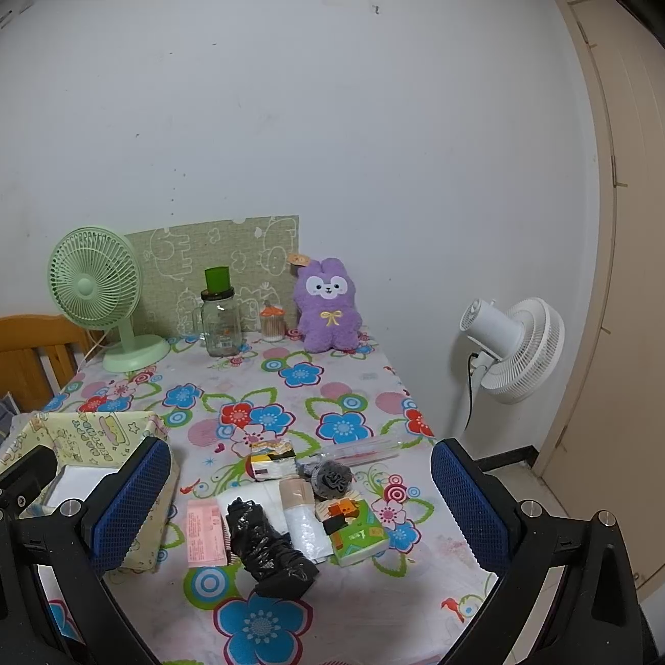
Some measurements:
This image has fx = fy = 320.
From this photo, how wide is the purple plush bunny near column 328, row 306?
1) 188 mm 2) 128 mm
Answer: 2
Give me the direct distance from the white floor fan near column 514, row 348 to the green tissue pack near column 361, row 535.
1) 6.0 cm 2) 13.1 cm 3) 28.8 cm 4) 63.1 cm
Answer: 4
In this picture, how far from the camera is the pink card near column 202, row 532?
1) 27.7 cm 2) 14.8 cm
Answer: 1
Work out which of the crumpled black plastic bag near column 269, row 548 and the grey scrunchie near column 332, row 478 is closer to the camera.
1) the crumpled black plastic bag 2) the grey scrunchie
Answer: 1
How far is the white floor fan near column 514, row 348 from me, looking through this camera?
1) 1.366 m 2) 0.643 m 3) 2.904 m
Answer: 2
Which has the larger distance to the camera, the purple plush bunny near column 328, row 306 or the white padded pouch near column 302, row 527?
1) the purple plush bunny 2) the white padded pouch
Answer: 1
